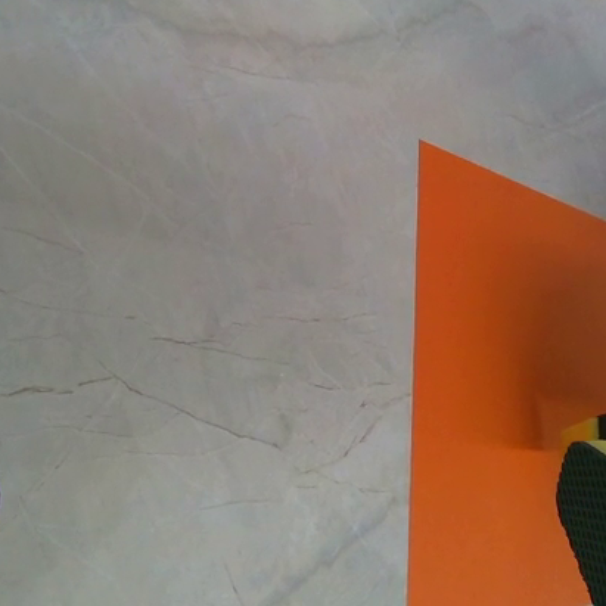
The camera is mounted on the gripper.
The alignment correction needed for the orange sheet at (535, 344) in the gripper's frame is 4.9 in right and 3.3 in down.
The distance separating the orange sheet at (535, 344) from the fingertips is 8.5 in.
